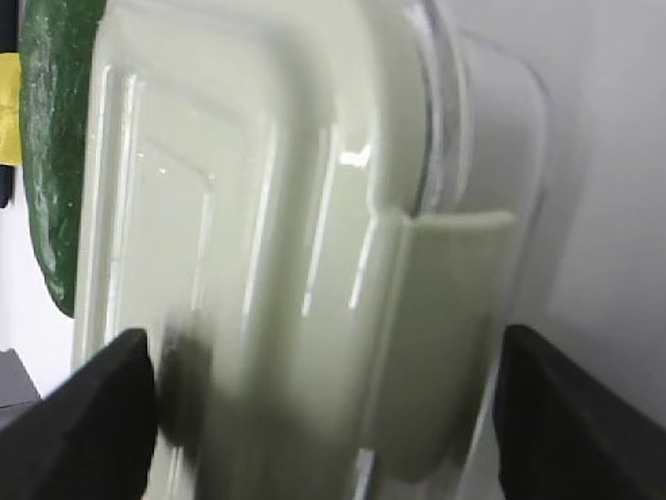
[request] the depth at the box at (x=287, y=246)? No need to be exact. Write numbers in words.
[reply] nine centimetres
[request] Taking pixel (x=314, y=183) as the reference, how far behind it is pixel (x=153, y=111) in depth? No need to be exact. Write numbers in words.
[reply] three centimetres
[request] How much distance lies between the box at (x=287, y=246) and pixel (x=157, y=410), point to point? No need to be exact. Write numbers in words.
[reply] five centimetres
